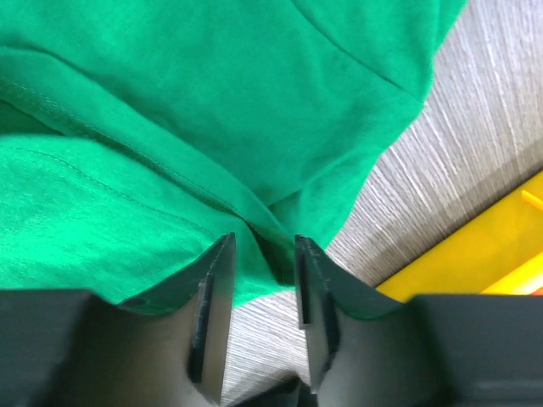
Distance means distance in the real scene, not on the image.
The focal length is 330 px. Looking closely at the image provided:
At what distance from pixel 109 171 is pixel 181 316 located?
8.2cm

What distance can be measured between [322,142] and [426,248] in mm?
146

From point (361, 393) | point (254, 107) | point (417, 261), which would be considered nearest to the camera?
point (361, 393)

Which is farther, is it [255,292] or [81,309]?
[255,292]

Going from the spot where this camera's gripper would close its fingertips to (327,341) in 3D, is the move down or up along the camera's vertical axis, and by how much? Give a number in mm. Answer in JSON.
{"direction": "down", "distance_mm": 17}

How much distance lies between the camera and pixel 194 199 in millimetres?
146

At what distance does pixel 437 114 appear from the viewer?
0.573 feet

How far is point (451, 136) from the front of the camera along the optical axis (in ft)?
0.615

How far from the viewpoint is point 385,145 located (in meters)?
0.157

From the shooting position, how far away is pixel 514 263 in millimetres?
200

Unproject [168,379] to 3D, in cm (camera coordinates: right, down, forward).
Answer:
(-2.1, 3.5, 6.6)

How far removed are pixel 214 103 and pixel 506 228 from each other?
206 millimetres

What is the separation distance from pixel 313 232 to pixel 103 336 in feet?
0.447

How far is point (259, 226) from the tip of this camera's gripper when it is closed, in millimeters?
10

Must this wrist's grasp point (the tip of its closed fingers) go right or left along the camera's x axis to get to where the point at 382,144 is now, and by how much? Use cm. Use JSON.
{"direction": "right", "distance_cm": 5.4}

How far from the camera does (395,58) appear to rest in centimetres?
13.2

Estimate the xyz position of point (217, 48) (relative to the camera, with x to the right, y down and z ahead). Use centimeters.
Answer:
(-2.0, -5.5, 11.8)

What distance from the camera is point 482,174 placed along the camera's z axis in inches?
8.53

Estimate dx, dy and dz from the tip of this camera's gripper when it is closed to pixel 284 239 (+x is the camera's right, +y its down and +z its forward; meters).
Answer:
(0.009, 0.000, 0.013)

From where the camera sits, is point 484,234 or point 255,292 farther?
point 484,234

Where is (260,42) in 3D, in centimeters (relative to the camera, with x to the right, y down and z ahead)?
(-0.4, -5.9, 12.1)

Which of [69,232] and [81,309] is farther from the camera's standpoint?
[69,232]

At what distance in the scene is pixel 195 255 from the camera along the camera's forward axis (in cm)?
16.5

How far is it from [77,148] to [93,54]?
0.034 meters

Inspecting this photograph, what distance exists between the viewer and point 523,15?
156mm

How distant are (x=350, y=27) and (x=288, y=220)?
0.289ft

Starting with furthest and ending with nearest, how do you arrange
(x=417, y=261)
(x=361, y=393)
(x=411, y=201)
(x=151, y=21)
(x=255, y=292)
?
(x=417, y=261), (x=411, y=201), (x=255, y=292), (x=151, y=21), (x=361, y=393)
